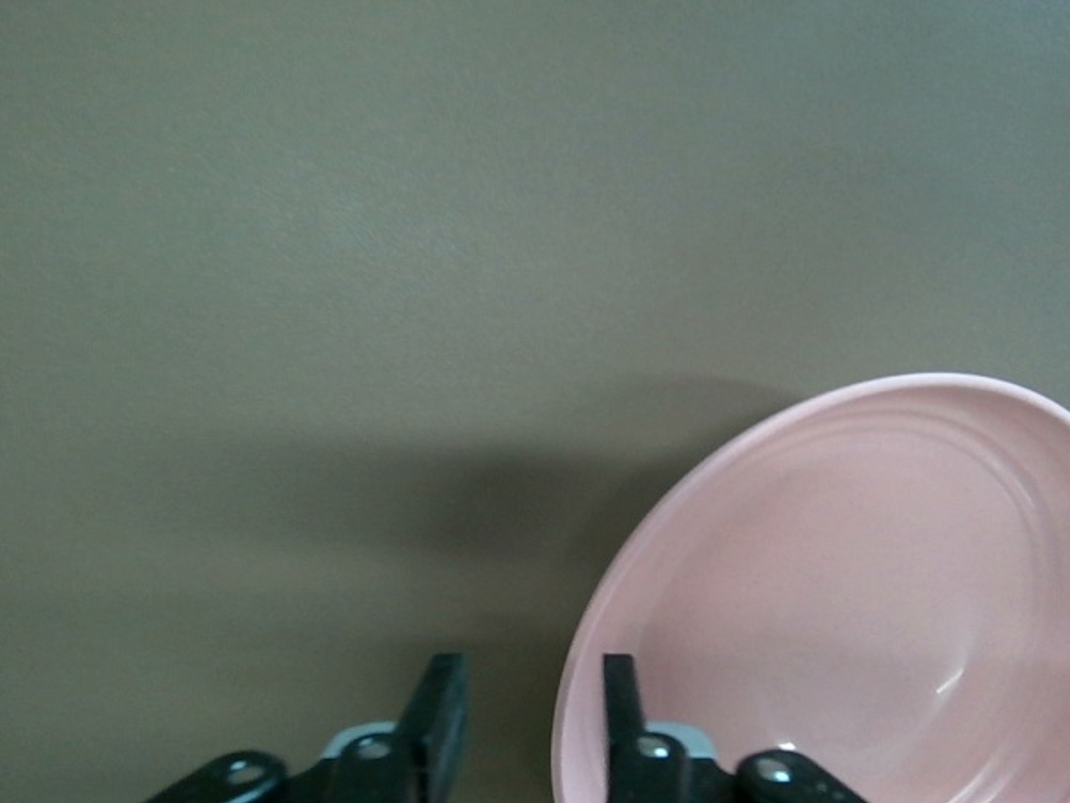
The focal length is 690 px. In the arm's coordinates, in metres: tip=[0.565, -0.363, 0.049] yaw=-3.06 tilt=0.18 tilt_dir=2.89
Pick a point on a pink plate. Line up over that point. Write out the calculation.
Pink plate: pixel (886, 587)
Going straight down, the gripper lands at: (511, 603)
Offset right in the picture ≈ 0.121 m
Offset up in the picture ≈ 0.001 m
Picture right, in the arm's axes = (cos(yaw), sin(yaw)) = (cos(-3.06), sin(-3.06)) = (-0.997, -0.082)
Picture up, in the arm's axes = (-sin(yaw), cos(yaw)) = (0.082, -0.997)
Move = offset right · picture right + offset up · picture up = 0.121 · (-0.997, -0.082) + 0.001 · (0.082, -0.997) = (-0.121, -0.011) m
Target = tip + move = (0.565, -0.363) + (-0.121, -0.011) = (0.444, -0.374) m
Length of the move = √((-0.121)² + (-0.011)²) = 0.121 m
Lined up to begin with (within 0.02 m)? 0.121 ≥ 0.02, so no
